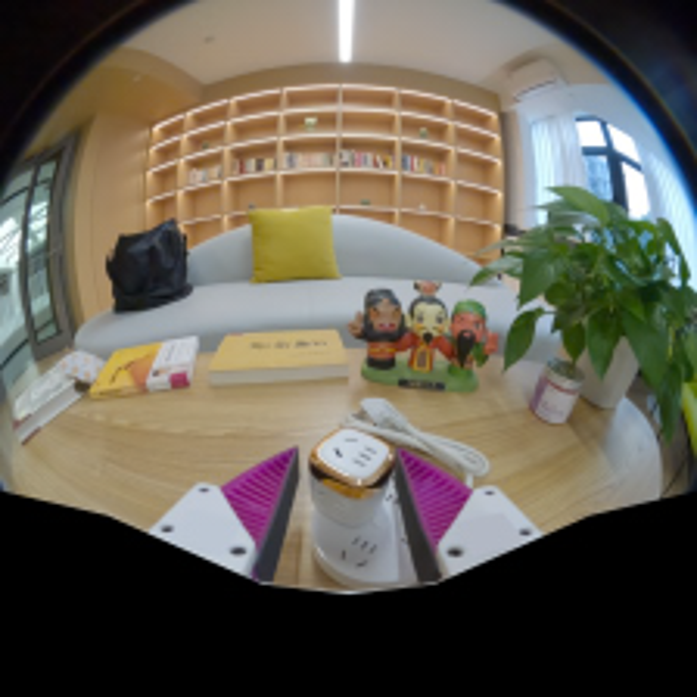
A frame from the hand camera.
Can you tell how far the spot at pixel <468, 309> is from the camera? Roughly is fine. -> 35 cm.
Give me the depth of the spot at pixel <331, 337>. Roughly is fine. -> 45 cm.
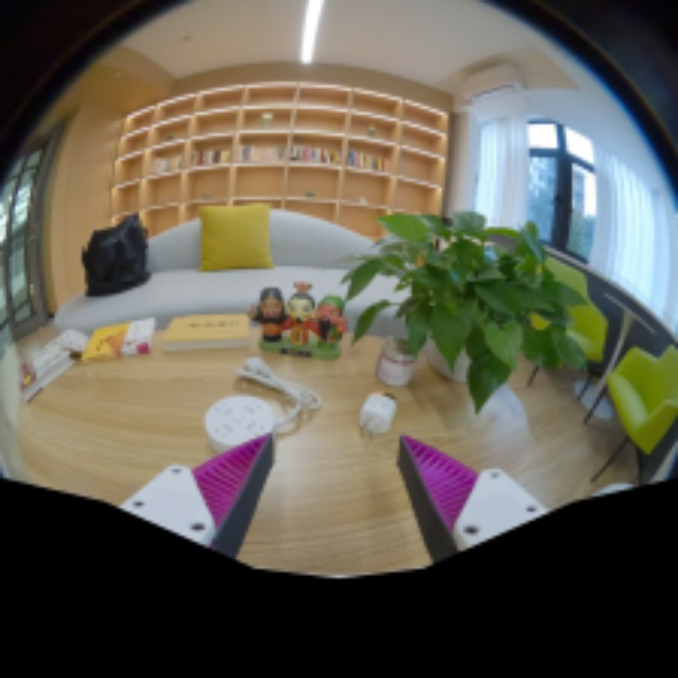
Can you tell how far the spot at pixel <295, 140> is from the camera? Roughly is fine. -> 222 cm.
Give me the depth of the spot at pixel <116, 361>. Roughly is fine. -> 42 cm.
